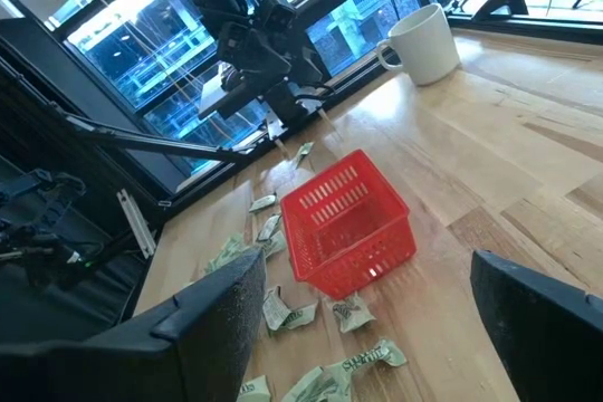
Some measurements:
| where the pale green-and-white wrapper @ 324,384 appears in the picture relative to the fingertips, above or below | below |
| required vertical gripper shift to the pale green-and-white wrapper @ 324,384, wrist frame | down 17.9 cm |
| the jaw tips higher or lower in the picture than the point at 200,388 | higher |
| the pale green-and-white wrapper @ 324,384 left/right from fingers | left 2.2 cm |
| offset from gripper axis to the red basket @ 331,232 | left 2.0 cm and down 12.6 cm |
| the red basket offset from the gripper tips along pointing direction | 28.9 cm |
